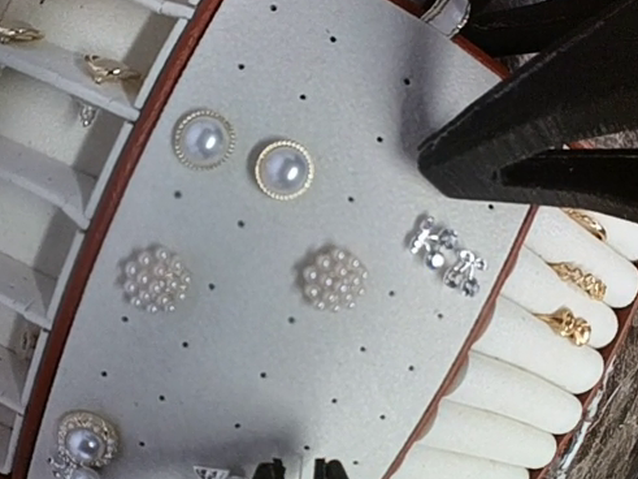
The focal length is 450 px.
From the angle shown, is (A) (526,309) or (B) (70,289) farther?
(A) (526,309)

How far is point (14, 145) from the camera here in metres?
0.090

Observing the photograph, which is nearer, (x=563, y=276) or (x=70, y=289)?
(x=70, y=289)

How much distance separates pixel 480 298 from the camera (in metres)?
0.105

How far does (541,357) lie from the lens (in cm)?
11.4

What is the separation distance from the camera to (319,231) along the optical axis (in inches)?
3.66

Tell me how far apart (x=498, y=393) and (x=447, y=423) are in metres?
0.017

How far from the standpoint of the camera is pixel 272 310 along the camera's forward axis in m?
0.094

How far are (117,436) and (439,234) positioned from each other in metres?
0.088

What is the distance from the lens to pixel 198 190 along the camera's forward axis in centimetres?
8.6

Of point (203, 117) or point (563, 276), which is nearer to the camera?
point (203, 117)

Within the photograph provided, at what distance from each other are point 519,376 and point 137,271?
0.103 metres

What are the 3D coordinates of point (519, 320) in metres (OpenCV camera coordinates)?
(0.054, 0.021, 0.110)

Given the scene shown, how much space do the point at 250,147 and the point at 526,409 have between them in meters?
0.106

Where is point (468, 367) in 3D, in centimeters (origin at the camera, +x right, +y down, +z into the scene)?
(3.9, 3.3, 10.7)

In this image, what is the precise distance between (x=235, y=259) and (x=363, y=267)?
2.7 centimetres

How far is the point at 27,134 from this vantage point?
0.092 metres

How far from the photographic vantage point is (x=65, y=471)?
0.288 ft

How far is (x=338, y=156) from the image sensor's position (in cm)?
9.1

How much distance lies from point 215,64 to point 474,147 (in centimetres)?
5.2

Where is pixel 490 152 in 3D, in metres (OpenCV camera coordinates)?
(0.030, -0.015, 0.074)
